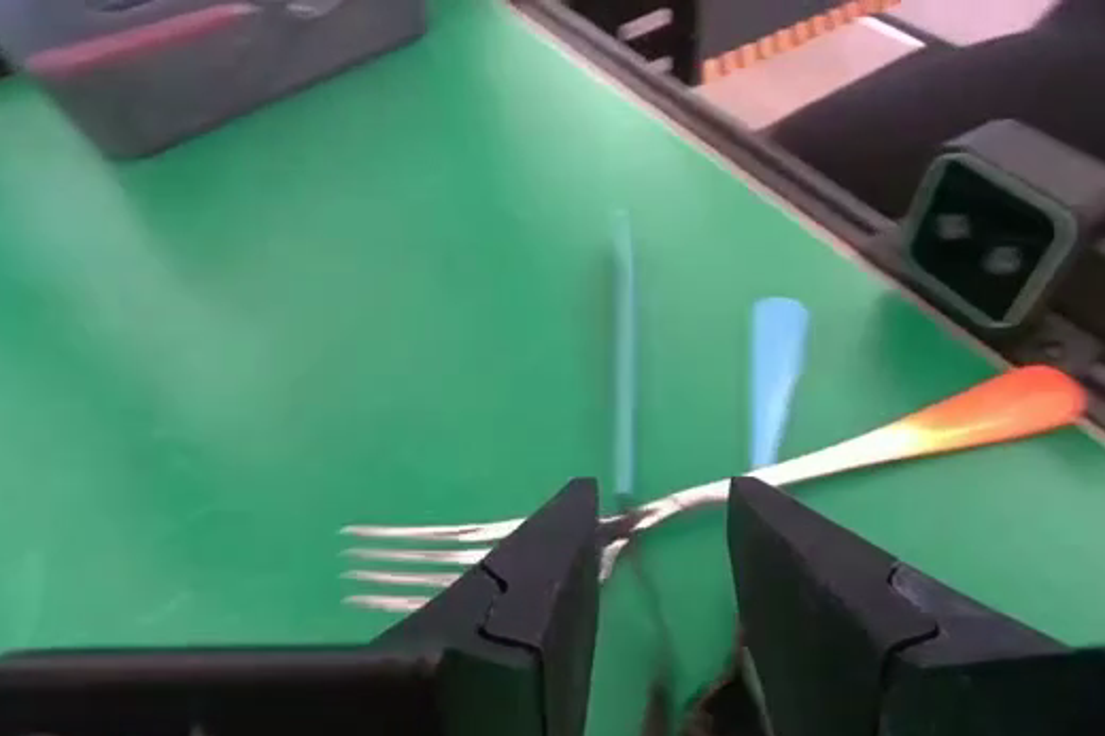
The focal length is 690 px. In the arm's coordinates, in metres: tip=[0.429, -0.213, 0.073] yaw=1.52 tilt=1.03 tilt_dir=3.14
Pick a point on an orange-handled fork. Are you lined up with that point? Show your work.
Orange-handled fork: at (1027, 403)
Where the gripper would land if it went straight down: (668, 657)
Gap right in the picture ≈ 0.106 m
Gap up in the picture ≈ 0.065 m
Picture right, in the arm's axes = (cos(yaw), sin(yaw)) = (cos(1.52), sin(1.52)) = (0.051, 0.999)
Picture up, in the arm's axes = (-sin(yaw), cos(yaw)) = (-0.999, 0.051)
Move = gap right * picture right + gap up * picture up = 0.106 * (0.051, 0.999) + 0.065 * (-0.999, 0.051) = (-0.060, 0.109) m
Target = tip + move = (0.429, -0.213) + (-0.060, 0.109) = (0.369, -0.104) m
Length of the move = sqrt((-0.060)^2 + 0.109^2) = 0.124 m
Lined up (within 0.02 m)? 0.124 >= 0.02, so no
